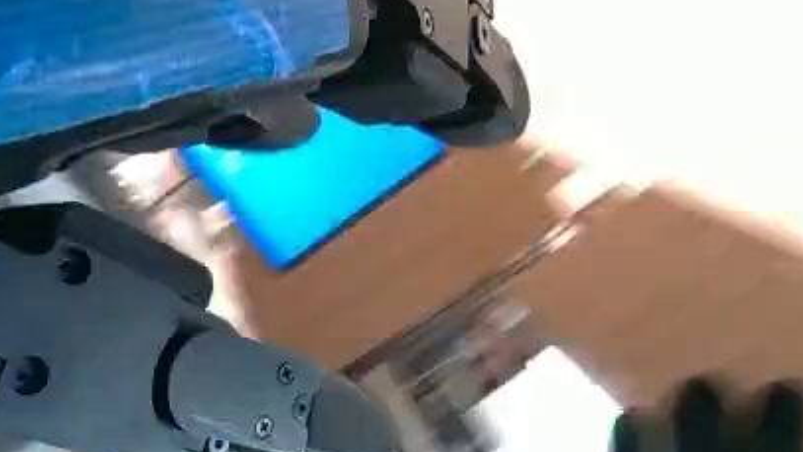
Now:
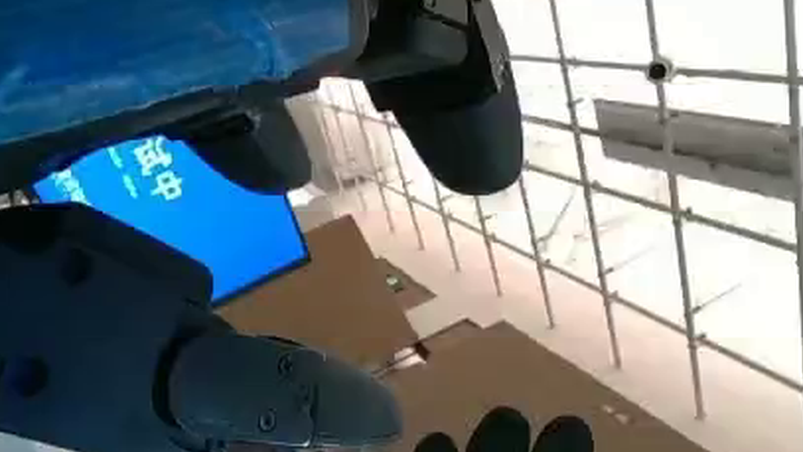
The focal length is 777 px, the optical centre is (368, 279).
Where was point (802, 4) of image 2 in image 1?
out of view
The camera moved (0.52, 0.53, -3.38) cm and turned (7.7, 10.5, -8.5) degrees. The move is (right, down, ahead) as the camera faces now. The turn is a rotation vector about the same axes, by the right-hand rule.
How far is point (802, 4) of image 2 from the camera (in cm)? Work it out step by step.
Same point in image 1: out of view, so can't triangulate
Estimated depth ≈ 254.9 cm
